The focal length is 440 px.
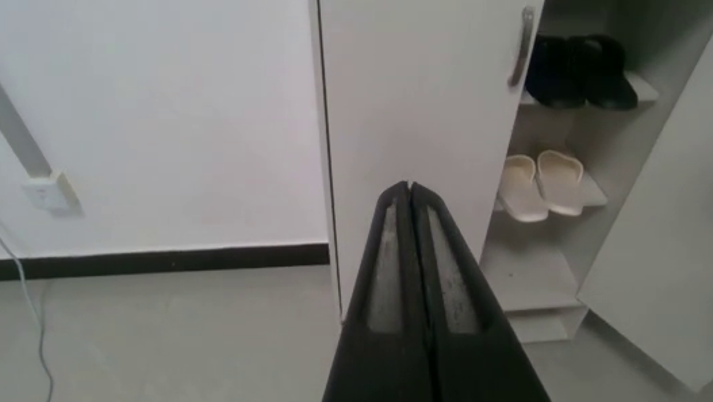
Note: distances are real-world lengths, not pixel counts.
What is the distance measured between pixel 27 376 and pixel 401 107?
3.125 ft

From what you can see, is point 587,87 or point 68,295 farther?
point 68,295

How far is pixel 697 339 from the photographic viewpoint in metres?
0.673

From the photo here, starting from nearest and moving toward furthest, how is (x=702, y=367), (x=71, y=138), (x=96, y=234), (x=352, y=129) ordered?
1. (x=352, y=129)
2. (x=702, y=367)
3. (x=71, y=138)
4. (x=96, y=234)

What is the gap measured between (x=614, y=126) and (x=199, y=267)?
938mm

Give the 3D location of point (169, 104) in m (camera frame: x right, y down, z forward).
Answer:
(-0.339, -0.174, 0.831)

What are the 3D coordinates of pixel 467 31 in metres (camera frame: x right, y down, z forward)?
(0.122, -0.186, 0.493)

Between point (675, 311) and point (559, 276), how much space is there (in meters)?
0.239

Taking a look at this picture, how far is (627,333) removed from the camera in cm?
78.5

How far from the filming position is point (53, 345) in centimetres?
97.5

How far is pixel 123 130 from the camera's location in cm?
86.1

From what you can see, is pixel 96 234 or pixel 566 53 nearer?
pixel 566 53

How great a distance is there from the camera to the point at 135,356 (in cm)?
95.2

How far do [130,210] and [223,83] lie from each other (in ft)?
1.260

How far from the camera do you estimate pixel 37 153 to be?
877 mm

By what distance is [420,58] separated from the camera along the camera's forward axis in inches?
19.96

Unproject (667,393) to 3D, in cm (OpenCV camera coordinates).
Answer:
(64.4, 39.8, 88.0)

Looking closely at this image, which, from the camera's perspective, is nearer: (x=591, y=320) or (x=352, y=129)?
(x=352, y=129)

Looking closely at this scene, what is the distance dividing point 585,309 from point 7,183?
1192 mm

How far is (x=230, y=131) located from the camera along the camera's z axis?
0.874 meters

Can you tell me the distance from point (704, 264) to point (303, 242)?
0.777 metres

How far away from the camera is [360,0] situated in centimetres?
46.0

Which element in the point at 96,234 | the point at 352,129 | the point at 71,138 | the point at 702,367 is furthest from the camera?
the point at 96,234
